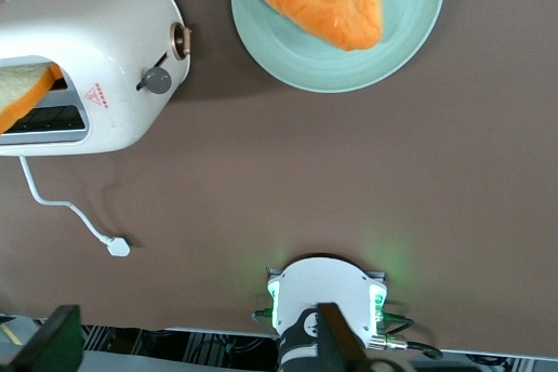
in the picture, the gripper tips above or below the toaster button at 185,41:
below
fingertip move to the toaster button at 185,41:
left: 3.7 cm, then up: 13.9 cm, then forward: 30.0 cm
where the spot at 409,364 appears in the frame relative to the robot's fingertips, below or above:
below
